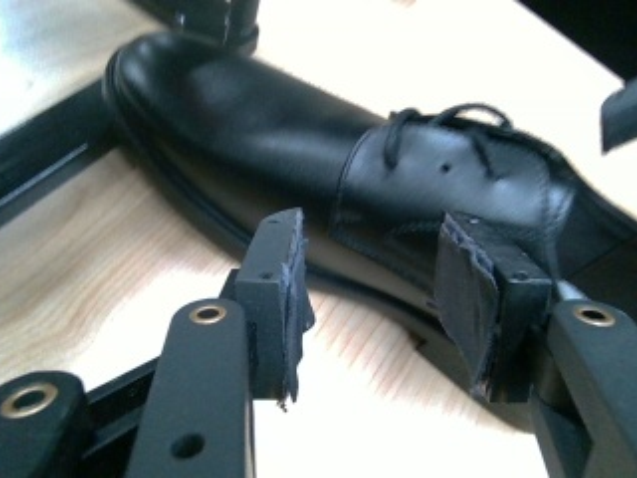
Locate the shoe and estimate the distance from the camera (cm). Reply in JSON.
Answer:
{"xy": [305, 128], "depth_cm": 17.3}

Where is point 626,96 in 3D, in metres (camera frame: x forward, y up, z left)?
(0.163, 0.055, -0.119)

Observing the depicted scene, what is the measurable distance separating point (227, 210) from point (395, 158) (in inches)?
3.01

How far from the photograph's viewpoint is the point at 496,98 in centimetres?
33.8

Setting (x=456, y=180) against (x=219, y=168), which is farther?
(x=219, y=168)

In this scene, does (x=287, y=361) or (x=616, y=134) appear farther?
(x=616, y=134)

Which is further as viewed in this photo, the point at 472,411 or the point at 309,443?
the point at 472,411

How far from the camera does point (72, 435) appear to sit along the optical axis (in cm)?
5.4

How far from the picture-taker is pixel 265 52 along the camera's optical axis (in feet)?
0.922

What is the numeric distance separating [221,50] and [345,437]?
0.182 m

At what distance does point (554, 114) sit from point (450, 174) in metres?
0.265

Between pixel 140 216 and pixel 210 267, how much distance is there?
4.1cm

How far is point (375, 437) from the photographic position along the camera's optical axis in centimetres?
18.9

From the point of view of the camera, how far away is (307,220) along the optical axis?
0.171m

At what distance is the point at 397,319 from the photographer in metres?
0.209

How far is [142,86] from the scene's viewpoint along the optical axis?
0.622ft

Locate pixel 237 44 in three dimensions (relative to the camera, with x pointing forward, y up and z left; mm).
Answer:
(261, 117, 48)

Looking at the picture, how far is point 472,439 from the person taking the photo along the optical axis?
7.95 inches
